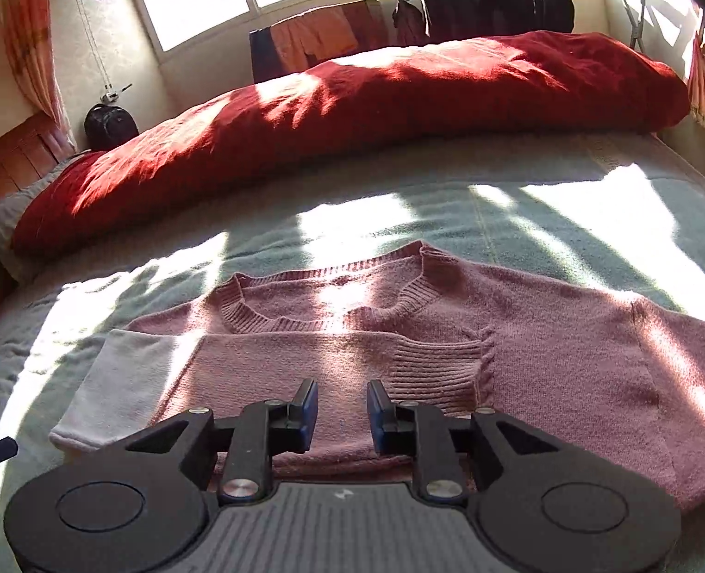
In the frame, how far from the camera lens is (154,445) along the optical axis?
6.7 centimetres

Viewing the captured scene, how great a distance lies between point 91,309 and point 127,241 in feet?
0.675

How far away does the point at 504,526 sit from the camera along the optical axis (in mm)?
42

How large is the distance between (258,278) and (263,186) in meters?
0.261

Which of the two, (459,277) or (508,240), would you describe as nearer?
(459,277)

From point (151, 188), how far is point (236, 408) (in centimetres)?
54.5

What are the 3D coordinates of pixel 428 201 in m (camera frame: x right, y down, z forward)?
(0.085, -0.095, 0.373)

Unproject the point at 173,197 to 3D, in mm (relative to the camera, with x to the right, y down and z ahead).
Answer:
(-337, -174, 578)

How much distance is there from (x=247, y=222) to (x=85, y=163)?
0.922 meters

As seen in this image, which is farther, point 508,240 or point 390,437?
point 508,240

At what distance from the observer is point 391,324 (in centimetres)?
23.3

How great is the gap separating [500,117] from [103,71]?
223.9 cm

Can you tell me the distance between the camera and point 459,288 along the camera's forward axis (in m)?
0.247

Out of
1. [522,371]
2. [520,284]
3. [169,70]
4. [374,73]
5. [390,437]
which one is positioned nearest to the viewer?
[390,437]

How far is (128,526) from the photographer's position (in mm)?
37

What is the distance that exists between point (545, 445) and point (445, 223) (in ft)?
0.939

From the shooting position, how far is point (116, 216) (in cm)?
61.1

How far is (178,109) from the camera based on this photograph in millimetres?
2120

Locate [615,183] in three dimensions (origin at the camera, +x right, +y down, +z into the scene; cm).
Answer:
(33.1, -13.5, 32.8)

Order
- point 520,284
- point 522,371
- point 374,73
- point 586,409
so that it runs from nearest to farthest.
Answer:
point 586,409
point 522,371
point 520,284
point 374,73

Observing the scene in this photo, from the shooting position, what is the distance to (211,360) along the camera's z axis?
0.854 ft

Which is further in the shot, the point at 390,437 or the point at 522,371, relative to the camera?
the point at 522,371

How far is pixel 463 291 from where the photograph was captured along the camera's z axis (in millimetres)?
245
